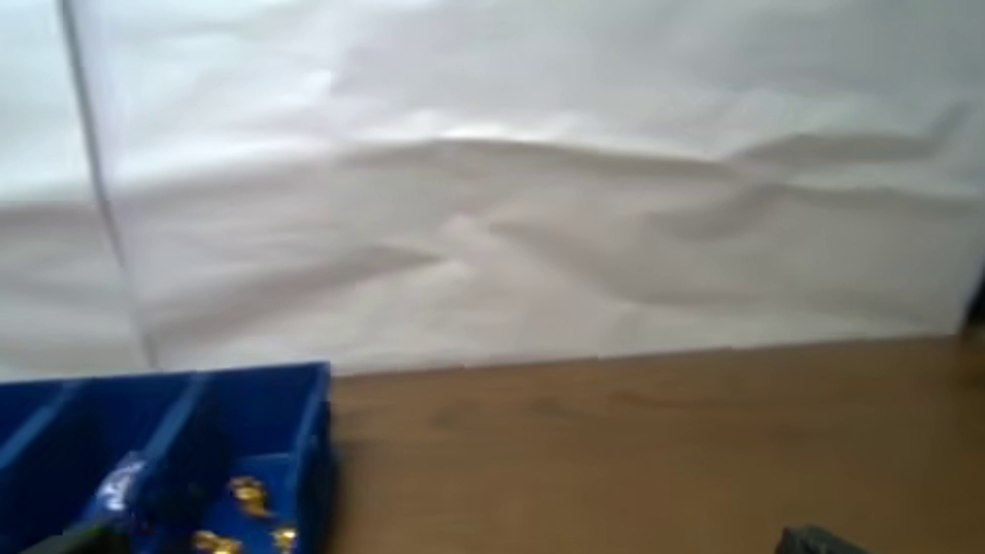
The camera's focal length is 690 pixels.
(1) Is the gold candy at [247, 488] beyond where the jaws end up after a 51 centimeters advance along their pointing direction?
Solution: no
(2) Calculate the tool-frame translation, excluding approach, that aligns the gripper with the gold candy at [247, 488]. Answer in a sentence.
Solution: The sideways and vertical offset from the gripper's axis to the gold candy at [247, 488] is 16.2 centimeters to the left and 27.5 centimeters down.
